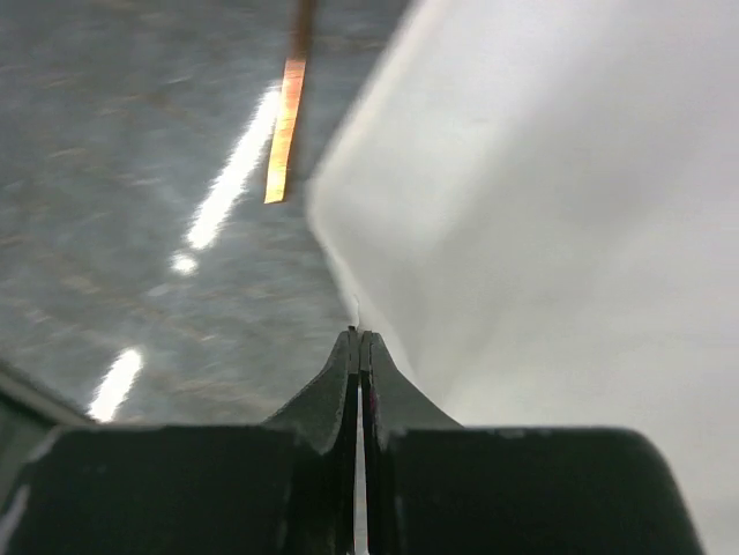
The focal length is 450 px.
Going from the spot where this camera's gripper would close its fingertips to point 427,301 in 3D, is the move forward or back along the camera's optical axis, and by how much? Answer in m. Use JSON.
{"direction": "forward", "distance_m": 0.059}

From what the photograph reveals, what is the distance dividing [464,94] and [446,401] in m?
0.141

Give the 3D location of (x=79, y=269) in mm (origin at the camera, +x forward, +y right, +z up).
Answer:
(212, -136, 4)

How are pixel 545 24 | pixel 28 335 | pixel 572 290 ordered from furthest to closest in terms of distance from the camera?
1. pixel 28 335
2. pixel 572 290
3. pixel 545 24

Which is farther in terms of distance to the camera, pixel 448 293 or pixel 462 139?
pixel 448 293

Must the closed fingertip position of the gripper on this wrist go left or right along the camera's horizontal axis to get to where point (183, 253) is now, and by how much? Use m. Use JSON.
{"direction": "left", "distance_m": 0.083}

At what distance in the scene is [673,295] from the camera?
0.202 metres

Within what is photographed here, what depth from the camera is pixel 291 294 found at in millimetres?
210

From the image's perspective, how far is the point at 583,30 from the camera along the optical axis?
17.2 cm

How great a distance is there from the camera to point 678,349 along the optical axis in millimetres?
210

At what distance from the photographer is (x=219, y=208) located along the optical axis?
20.0 cm

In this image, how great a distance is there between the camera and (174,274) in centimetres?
21.0

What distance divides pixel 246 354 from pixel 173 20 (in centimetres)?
14.7

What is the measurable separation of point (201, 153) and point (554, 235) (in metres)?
0.157

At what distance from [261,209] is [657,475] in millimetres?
186

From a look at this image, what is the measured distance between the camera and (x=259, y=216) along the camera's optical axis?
0.200m

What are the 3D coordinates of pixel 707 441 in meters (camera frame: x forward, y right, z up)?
(0.223, 0.170, -0.081)

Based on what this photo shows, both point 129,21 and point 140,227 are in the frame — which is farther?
point 140,227

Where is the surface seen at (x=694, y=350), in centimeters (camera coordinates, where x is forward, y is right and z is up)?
(20.9, 15.3, -3.4)

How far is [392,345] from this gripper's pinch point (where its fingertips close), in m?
0.069

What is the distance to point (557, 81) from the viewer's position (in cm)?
17.8

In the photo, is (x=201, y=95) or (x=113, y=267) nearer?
(x=201, y=95)

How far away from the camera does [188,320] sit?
0.712 ft

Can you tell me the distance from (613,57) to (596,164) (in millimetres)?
41

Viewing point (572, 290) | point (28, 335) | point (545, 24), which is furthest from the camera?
point (28, 335)

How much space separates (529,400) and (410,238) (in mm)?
100

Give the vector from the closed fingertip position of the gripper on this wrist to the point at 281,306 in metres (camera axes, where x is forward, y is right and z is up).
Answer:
(0.064, -0.039, 0.007)
